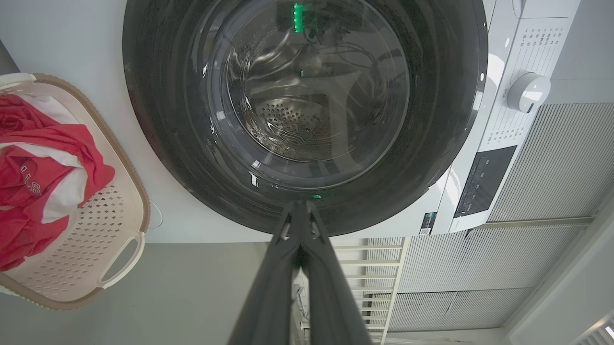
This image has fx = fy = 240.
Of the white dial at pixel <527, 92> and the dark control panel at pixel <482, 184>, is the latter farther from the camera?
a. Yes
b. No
a. Yes
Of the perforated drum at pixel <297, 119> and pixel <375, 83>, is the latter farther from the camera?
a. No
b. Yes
a. No
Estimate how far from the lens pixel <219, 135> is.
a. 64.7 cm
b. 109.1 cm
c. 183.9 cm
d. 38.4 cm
d. 38.4 cm
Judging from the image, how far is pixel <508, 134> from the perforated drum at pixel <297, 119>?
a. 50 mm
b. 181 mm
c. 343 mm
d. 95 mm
c. 343 mm
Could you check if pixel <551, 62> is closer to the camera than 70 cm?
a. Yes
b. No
a. Yes
